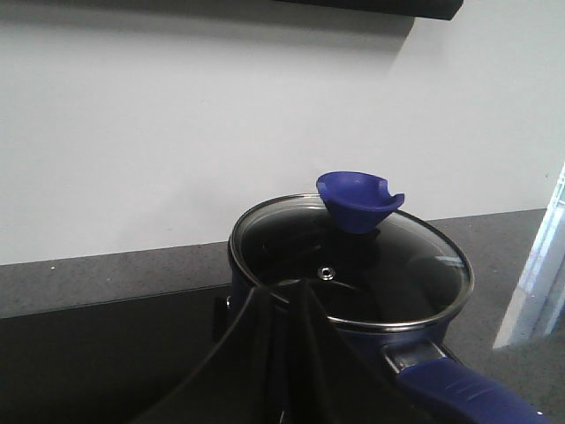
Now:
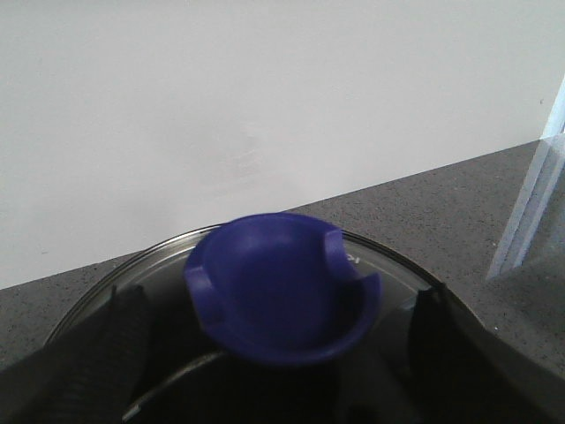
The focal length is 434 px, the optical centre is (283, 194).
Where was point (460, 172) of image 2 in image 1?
[474, 222]
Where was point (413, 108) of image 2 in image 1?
[438, 165]
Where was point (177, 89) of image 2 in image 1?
[275, 130]
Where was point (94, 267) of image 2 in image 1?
[198, 246]
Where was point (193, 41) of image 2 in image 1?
[290, 101]
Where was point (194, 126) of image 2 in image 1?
[281, 156]
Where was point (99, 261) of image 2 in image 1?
[201, 243]
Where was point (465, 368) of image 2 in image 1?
on the gripper
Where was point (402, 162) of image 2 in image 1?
[427, 208]
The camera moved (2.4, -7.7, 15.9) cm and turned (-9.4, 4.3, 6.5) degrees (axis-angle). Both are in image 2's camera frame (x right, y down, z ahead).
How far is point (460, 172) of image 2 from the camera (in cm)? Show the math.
In image 1: (474, 222)
Lens distortion: small
Corrected for the turn = (474, 222) rotated by (9.4, -4.3, -6.5) degrees = (435, 131)
Parallax in y = 131 − 172 = -41 px
Pixels from centre = 131 − 194 = -63 px
Depth = (focal length × move down − pixels from centre × move ahead) ÷ parallax = (434 × (-7.7) − (-63) × 15.9) ÷ (-41) = (-3341.8 − (-1001.7)) ÷ (-41) = -2340.1 ÷ (-41) = 57.1 cm
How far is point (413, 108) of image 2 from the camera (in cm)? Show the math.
In image 1: (438, 165)
Lens distortion: small
Corrected for the turn = (438, 165) rotated by (9.4, -4.3, -6.5) degrees = (398, 78)
Parallax in y = 78 − 108 = -30 px
Pixels from centre = 78 − 194 = -116 px
Depth = (focal length × move down − pixels from centre × move ahead) ÷ parallax = (434 × (-7.7) − (-116) × 15.9) ÷ (-30) = (-3341.8 − (-1844.4)) ÷ (-30) = -1497.4 ÷ (-30) = 49.9 cm
